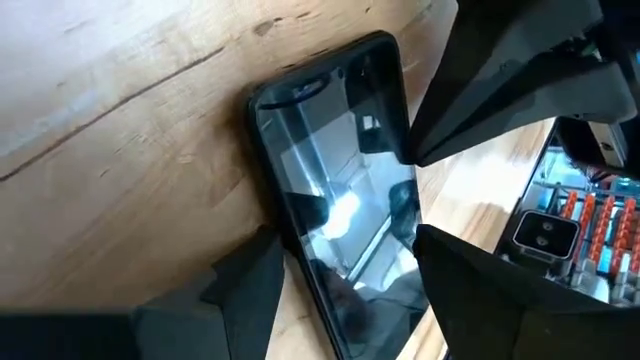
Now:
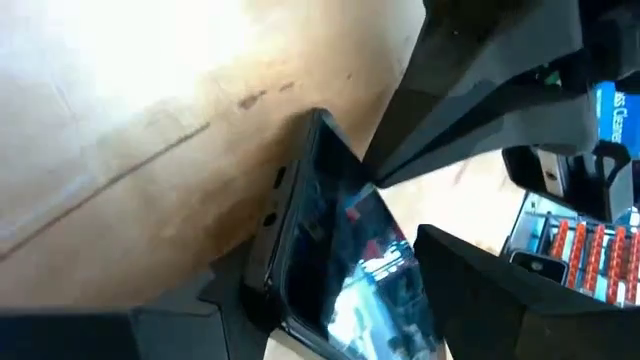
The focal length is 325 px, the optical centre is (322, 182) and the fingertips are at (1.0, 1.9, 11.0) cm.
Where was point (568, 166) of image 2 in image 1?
[624, 134]
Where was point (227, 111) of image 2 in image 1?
[241, 35]
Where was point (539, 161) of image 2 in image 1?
[592, 132]
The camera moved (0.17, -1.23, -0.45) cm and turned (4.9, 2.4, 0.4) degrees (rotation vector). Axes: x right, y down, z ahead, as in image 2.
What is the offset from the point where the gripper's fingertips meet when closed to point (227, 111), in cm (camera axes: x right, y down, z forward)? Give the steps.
In image 1: (241, 35)
Lens distortion: small
Corrected for the turn = (241, 35) rotated by (-4.9, -2.4, -0.4) degrees = (228, 66)
Parallax in y = 66 - 111 = -45 px
Pixels from centre = 66 - 182 = -116 px
Depth = (focal length × move down - pixels from centre × move ahead) / parallax = (325 × (-1.23) - (-116) × (-0.45)) / (-45) = (-399.75 - 52.2) / (-45) = -451.95 / (-45) = 10.0 cm
Right of the camera = (x - centre x) × depth / focal length = (227 - 322) × 10.0 / 325 = -2.9 cm
Down from the camera = (y - centre y) × depth / focal length = (111 - 182) × 10.0 / 325 = -2.2 cm
Offset = (right, down, depth) - fingertips = (-2.9, -2.2, 10.0) - (1.0, 1.9, 11.0) = (-3.9, -4.1, -1.0) cm
If I closed now, would that point be between the fingertips? no
